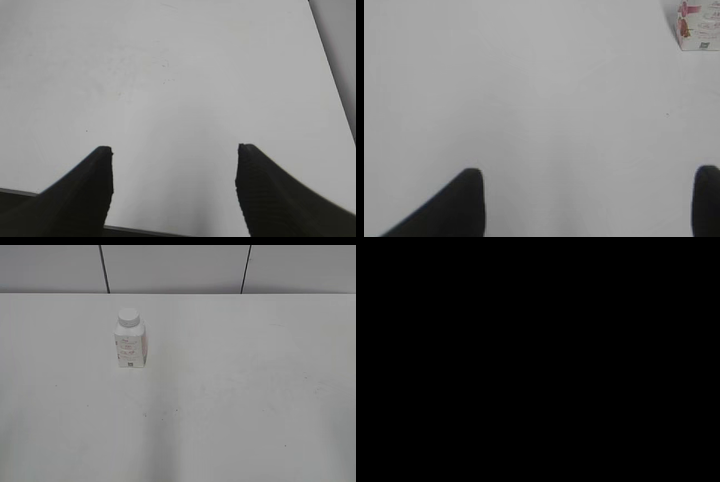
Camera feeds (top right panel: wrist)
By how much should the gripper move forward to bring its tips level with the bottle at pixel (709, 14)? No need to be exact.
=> 0.36 m
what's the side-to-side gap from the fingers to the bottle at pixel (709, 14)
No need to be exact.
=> Right 0.15 m
